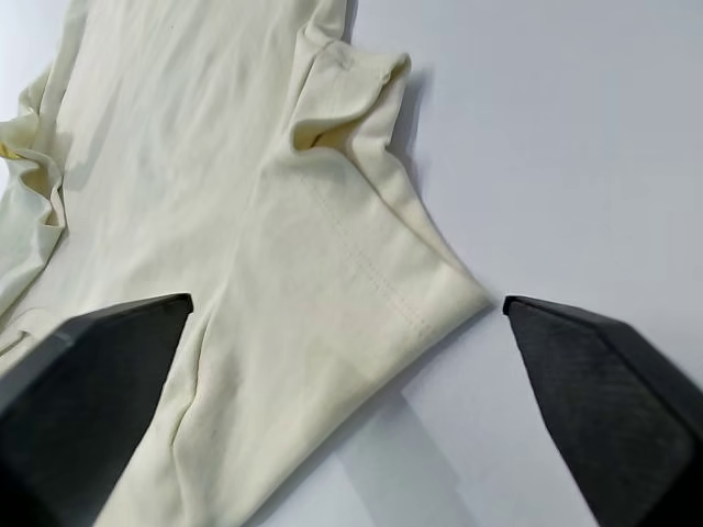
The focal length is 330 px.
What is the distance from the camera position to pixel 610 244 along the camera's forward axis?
0.10 metres

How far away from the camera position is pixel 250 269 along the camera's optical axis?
14.9 centimetres

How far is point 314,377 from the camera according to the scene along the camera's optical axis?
0.409ft

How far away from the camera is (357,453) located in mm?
116

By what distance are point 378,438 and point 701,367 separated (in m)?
0.09

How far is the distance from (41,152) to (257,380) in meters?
0.35

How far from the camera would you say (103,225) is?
0.770 feet

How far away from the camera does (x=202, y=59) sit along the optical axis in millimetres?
215

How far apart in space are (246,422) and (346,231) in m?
0.09

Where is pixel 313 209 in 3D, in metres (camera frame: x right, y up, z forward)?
(-0.016, 0.031, 0.140)

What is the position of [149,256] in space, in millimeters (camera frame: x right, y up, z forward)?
(-119, 15, 197)

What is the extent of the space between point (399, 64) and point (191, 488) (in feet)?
0.62

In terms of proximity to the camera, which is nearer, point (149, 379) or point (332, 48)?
point (149, 379)

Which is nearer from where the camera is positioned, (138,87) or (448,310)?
(448,310)

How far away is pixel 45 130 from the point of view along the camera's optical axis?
315 millimetres

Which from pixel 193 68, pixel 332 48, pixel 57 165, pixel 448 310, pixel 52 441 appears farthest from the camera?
pixel 57 165

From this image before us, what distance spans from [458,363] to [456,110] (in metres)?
0.09

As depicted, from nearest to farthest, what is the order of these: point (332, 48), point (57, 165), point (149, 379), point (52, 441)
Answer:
1. point (52, 441)
2. point (149, 379)
3. point (332, 48)
4. point (57, 165)

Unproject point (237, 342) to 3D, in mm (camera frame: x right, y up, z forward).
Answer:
(-49, -26, 144)

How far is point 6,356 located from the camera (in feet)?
0.84

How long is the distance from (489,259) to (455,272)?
0.46 inches

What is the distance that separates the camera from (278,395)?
0.428 ft

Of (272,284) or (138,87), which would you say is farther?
(138,87)
